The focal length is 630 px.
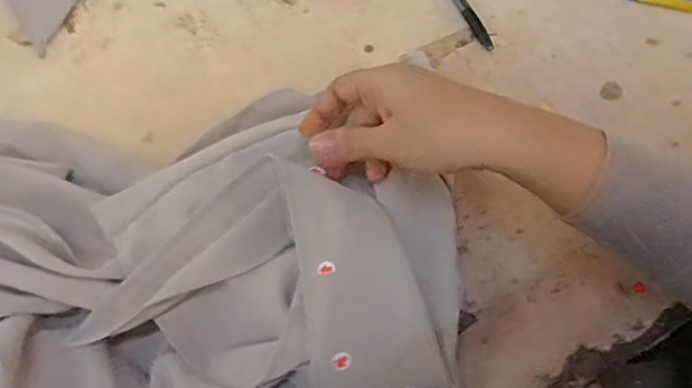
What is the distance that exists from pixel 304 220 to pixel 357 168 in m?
0.06

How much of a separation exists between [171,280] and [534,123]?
226 mm

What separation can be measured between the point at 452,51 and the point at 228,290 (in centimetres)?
26.1

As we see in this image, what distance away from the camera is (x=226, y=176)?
1.332 ft

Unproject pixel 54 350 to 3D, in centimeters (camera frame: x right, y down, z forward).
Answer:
(-16.5, 8.9, 39.1)

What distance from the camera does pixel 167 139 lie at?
0.48 metres

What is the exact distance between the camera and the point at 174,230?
39.6 centimetres

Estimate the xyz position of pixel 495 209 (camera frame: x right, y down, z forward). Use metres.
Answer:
(0.105, 0.011, 0.432)

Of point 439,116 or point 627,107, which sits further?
point 627,107

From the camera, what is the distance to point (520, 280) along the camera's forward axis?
41.5cm

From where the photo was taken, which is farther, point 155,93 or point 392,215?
point 155,93

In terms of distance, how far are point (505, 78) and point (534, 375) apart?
0.746 ft

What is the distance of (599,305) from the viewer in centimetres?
40.3

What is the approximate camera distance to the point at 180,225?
0.40 m

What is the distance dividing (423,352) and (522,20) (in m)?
0.31

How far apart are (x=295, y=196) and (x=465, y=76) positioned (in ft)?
0.64

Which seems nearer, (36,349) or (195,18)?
(36,349)

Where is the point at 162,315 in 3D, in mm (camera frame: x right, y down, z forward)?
(-104, 70, 384)

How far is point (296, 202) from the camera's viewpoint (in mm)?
367

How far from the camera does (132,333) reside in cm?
41.3

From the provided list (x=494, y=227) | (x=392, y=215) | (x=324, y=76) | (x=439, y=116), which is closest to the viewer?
(x=439, y=116)

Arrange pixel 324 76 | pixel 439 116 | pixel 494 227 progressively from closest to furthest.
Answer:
pixel 439 116 < pixel 494 227 < pixel 324 76

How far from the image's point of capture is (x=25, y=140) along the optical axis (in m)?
0.47
